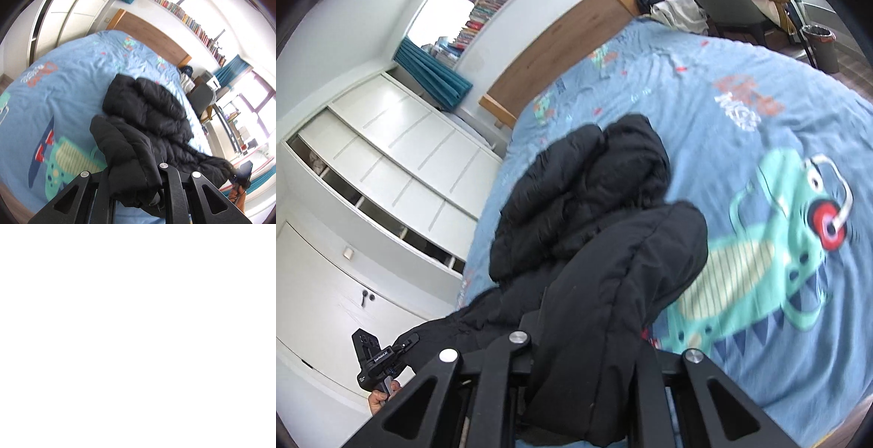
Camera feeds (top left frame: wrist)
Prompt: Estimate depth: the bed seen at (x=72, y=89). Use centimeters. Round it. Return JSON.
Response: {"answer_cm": 35}

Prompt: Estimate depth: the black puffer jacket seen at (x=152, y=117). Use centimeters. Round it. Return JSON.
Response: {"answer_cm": 39}

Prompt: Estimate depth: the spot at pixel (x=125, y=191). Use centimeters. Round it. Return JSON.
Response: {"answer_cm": 6}

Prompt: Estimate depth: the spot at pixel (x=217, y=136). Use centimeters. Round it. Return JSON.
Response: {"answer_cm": 177}

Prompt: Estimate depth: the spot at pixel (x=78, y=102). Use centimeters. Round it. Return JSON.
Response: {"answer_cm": 33}

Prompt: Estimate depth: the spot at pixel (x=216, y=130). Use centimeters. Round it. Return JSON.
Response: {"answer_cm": 186}

